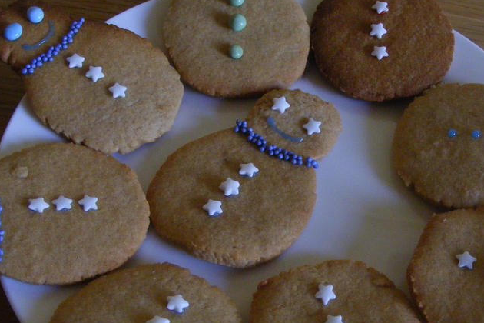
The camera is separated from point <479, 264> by 41.7 centimetres.
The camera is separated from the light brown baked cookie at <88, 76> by 45.3 centimetres.
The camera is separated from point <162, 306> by 40.6 centimetres.
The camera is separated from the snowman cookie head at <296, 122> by 45.0 centimetres.
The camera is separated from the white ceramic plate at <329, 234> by 43.6 centimetres.
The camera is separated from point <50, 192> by 42.7 centimetres.
